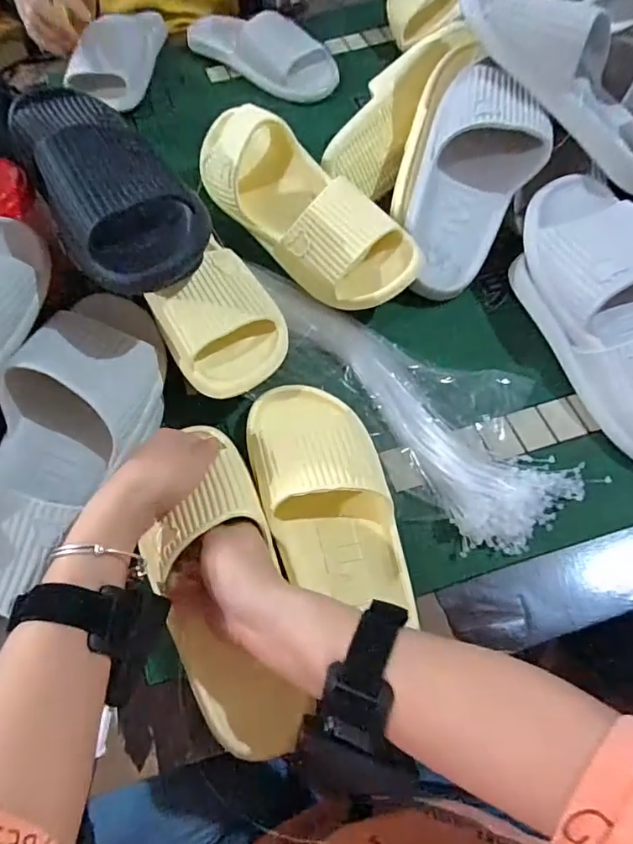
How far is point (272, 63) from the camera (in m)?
0.708
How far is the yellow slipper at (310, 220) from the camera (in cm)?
53.0
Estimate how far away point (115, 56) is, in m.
0.693
